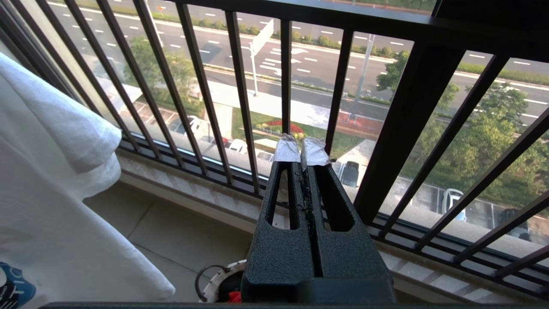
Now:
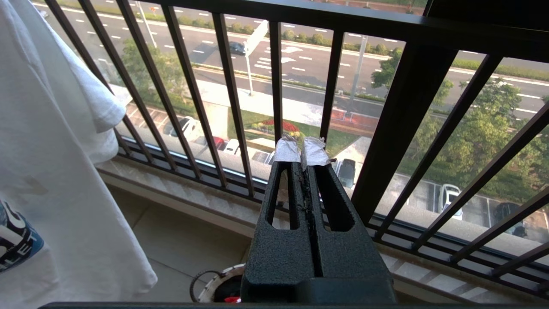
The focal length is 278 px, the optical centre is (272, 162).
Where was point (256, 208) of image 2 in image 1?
[259, 206]
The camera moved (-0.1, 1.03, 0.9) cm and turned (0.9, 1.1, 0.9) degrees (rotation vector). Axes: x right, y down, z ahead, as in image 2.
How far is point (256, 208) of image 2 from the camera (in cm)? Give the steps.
In image 1: (259, 206)
Lens distortion: small
With the camera's turn undone = (259, 206) rotated by (-0.9, -1.1, -0.9) degrees = (254, 211)
Disparity in y = 211 - 208 = 3 px, too small to triangulate
Depth by eye ≈ 108.0 cm
